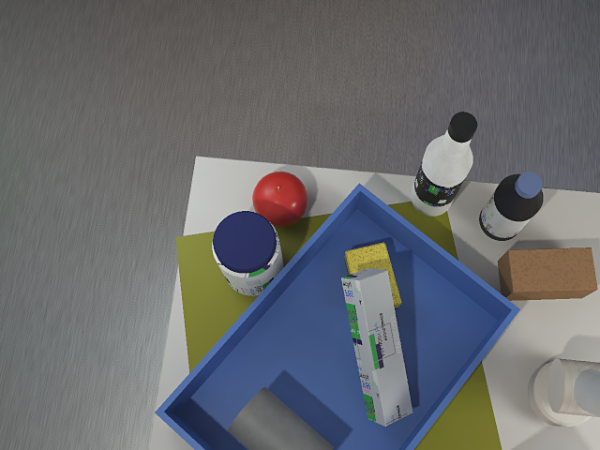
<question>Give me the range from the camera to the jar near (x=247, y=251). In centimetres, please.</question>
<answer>82.4 centimetres.</answer>
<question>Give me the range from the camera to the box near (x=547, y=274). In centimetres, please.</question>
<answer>88.1 centimetres.</answer>
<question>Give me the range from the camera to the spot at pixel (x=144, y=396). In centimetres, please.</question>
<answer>168.6 centimetres.</answer>
